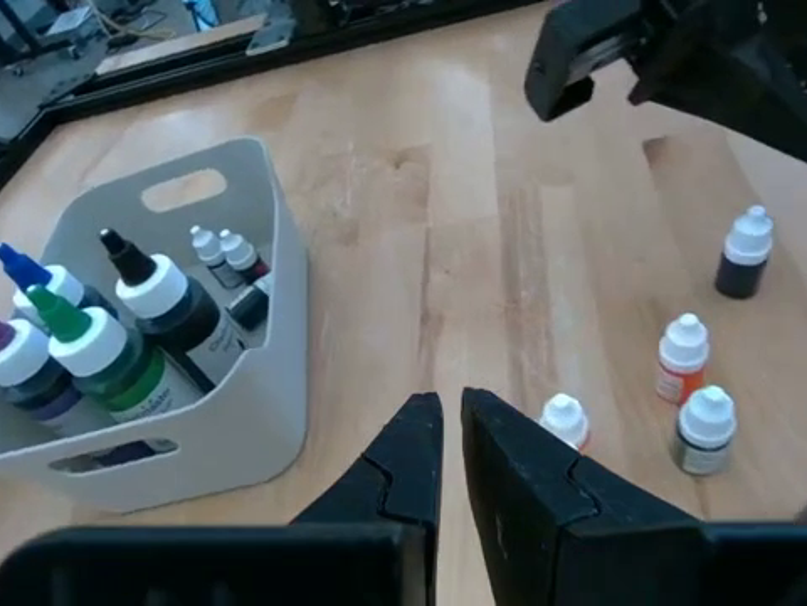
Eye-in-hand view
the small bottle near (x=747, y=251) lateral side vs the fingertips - Right.
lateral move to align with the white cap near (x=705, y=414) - 3.9 inches right.
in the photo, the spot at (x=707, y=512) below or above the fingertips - Below.
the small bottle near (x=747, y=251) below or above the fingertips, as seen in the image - Above.
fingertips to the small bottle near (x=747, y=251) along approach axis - 5.5 inches.
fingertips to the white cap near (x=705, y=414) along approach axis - 2.8 inches.
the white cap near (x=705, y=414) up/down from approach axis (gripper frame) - 1.8 inches down.
